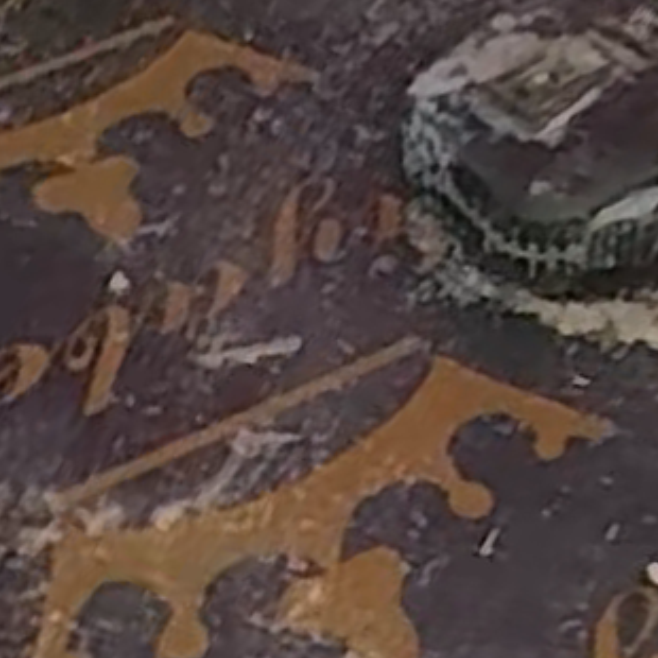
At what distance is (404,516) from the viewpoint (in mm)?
434

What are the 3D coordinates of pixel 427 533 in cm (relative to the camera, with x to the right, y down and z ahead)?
(2.6, 5.4, 43.0)

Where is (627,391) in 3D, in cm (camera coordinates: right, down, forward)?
(8.4, 1.8, 45.8)

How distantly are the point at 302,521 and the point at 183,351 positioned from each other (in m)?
0.07

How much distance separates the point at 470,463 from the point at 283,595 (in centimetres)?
6.3

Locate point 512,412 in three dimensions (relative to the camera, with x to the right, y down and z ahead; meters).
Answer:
(0.051, 0.023, 0.456)

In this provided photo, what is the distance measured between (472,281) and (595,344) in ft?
0.14

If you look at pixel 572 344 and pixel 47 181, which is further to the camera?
pixel 47 181

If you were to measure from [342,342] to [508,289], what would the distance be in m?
0.05

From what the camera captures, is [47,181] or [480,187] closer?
[480,187]

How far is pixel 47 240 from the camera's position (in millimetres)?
515

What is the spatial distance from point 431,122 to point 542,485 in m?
0.11

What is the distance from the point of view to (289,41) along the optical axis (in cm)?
56.8

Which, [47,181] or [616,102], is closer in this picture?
[616,102]

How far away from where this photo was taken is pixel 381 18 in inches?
22.54

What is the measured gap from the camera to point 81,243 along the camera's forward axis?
512 mm

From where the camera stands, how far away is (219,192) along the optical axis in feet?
1.71

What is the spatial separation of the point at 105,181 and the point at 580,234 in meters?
0.16

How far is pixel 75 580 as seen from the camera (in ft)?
1.41

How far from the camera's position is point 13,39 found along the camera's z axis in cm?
58.3

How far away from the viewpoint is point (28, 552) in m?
0.44
